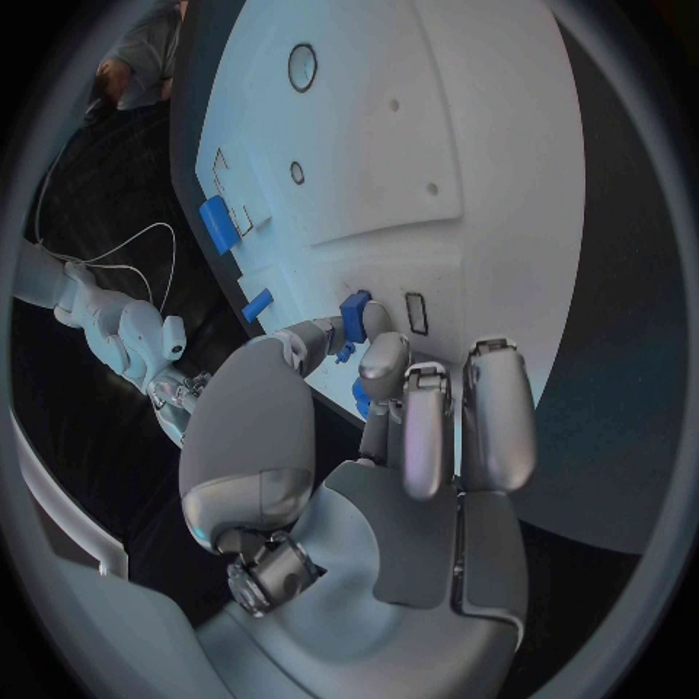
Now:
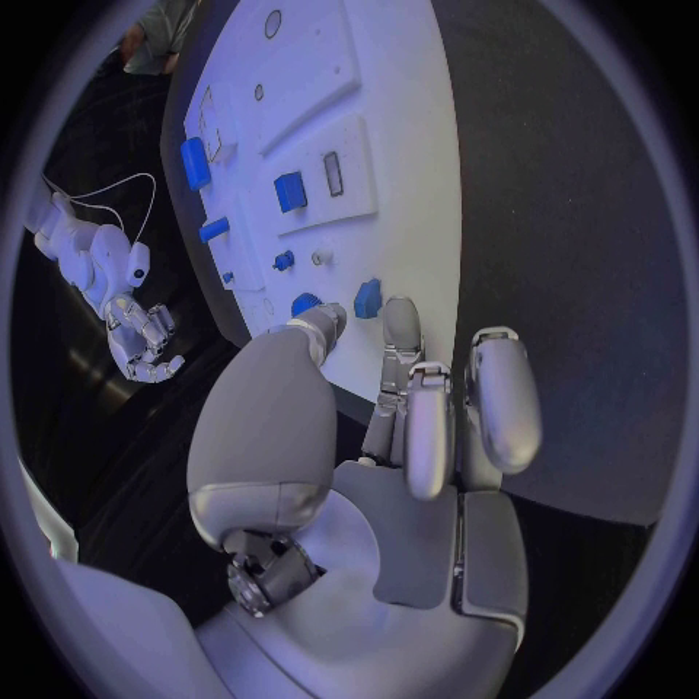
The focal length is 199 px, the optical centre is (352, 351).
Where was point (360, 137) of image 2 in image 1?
[458, 282]
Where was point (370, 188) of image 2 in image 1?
[463, 338]
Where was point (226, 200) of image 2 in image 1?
[265, 271]
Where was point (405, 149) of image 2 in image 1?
[510, 306]
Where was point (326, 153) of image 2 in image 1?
[410, 285]
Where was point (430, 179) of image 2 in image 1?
[528, 341]
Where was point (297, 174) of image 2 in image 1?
[368, 293]
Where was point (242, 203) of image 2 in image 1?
[286, 281]
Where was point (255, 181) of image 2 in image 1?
[302, 267]
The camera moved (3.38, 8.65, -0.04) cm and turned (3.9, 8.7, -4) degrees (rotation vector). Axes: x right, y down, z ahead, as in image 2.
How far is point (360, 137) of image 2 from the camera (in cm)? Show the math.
Match in image 1: (458, 282)
Lens distortion: too large to triangulate
Depth by eye ≈ 9.3 cm
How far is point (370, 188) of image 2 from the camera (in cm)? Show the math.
Match in image 1: (463, 338)
Lens distortion: too large to triangulate
Depth by eye ≈ 10.8 cm
